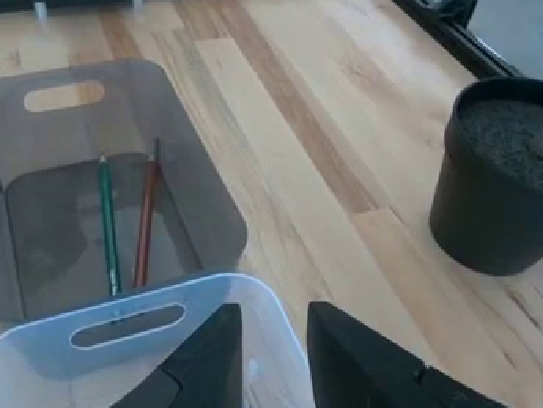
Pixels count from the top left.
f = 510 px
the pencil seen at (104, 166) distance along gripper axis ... 30.4 cm
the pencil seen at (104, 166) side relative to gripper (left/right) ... left
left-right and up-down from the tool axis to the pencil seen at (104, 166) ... 10.8 cm to the left, 3.8 cm down
